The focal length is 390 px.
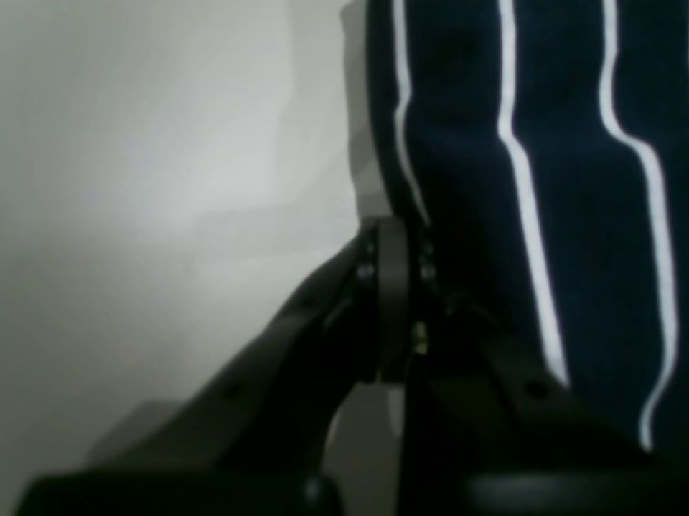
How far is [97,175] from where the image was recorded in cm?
12.3

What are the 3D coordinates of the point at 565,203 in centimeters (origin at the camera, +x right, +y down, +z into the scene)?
(6.7, -1.7, 11.2)

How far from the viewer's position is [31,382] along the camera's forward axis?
12.0 centimetres

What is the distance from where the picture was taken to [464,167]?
4.31 inches

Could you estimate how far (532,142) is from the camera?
0.372 feet

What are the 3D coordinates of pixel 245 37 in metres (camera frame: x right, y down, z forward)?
(-0.030, -0.068, 0.124)

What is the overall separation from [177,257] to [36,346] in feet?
0.148

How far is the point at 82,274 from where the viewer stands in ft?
0.393

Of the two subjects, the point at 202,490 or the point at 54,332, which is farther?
the point at 54,332

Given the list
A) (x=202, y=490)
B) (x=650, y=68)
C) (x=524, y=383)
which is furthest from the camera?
(x=650, y=68)

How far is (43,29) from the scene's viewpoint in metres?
0.125

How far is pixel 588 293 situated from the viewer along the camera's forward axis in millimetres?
111

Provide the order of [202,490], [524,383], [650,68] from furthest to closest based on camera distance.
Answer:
[650,68]
[524,383]
[202,490]

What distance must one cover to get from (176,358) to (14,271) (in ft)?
0.165

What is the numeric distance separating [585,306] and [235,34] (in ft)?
0.445

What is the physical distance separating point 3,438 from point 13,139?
0.282 feet

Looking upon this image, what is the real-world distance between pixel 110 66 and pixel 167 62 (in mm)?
16

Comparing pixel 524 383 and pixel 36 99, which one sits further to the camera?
pixel 36 99

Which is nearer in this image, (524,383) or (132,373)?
(524,383)

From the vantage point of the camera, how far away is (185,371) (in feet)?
0.393

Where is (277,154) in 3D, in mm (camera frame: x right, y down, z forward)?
(-20, -32, 123)

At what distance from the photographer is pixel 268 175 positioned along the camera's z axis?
123 mm
